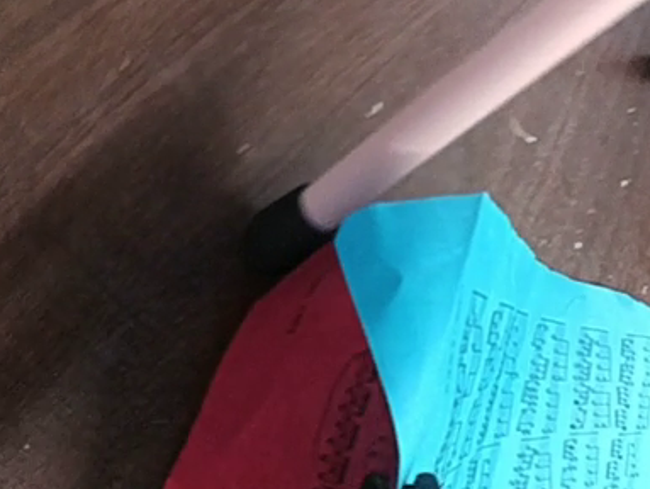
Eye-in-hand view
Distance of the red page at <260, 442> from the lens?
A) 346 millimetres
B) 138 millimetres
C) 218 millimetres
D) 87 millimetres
B)

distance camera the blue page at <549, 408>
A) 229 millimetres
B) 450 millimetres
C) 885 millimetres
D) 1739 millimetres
A)

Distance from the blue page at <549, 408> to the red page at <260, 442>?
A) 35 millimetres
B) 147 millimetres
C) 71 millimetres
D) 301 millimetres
B)

